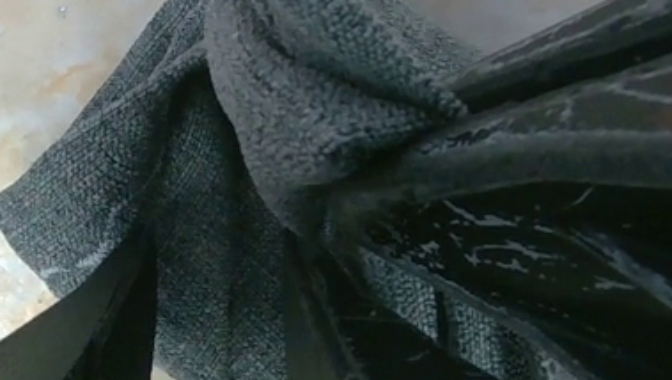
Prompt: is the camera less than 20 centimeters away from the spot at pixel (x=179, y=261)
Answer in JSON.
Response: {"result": true}

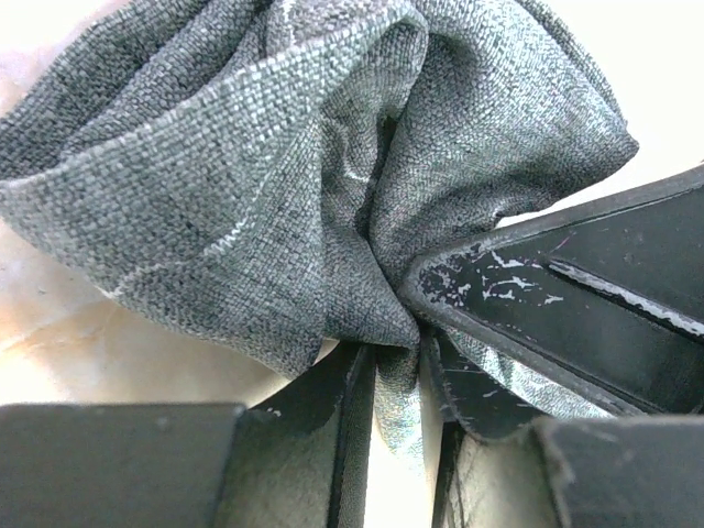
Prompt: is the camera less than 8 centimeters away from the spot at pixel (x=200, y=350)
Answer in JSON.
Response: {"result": false}

